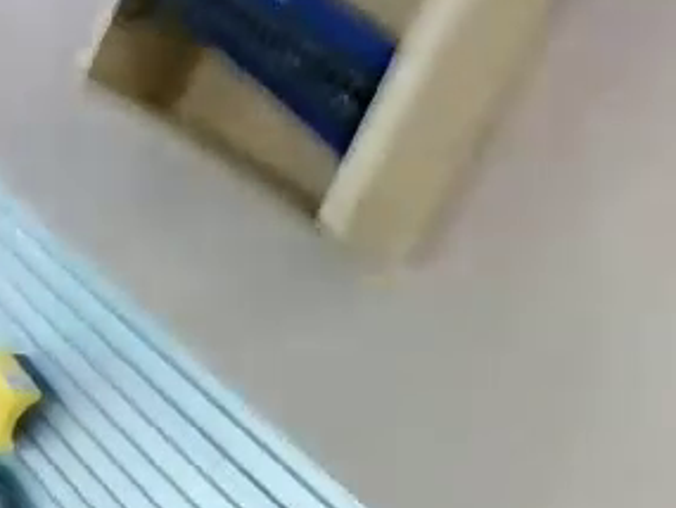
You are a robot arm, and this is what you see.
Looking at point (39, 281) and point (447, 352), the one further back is point (39, 281).
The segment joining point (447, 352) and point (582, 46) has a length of 192 millimetres.
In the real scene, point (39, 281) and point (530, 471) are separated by 606 millimetres, point to point.
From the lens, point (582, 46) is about 470 millimetres away.
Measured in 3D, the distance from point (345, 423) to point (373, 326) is 62 millimetres.
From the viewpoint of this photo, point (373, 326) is 517 millimetres away.
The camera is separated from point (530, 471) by 453 millimetres.
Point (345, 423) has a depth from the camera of 517 millimetres.
